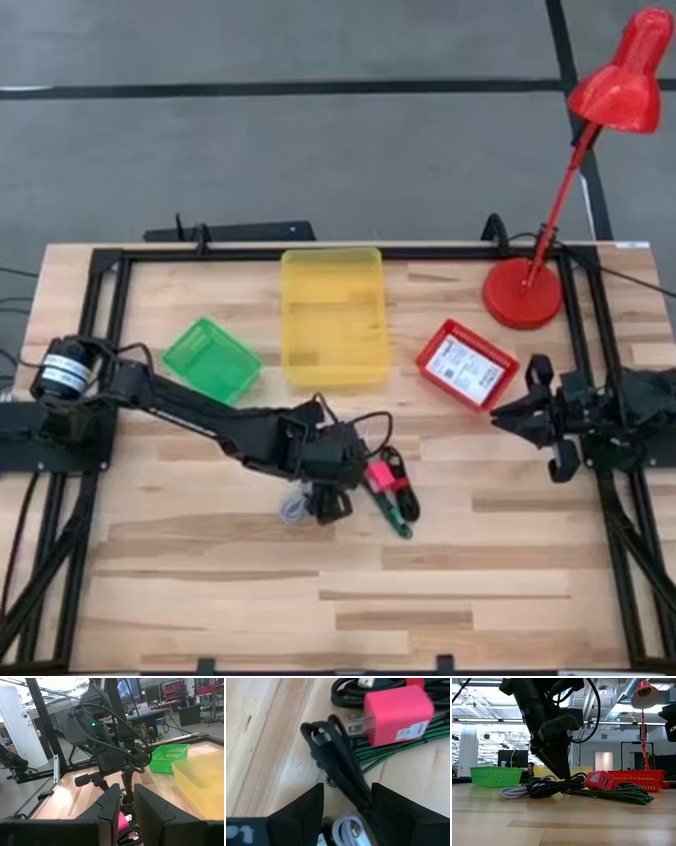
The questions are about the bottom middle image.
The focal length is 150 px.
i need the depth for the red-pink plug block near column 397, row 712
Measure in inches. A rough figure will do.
4 in.
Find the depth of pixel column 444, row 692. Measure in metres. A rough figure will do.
0.13 m.
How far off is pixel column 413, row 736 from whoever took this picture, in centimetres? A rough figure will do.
12 cm.
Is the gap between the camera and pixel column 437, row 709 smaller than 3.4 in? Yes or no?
No.
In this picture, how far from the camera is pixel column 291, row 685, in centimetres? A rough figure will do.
15 cm.
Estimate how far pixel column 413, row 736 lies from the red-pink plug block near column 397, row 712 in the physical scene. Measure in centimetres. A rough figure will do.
3 cm.
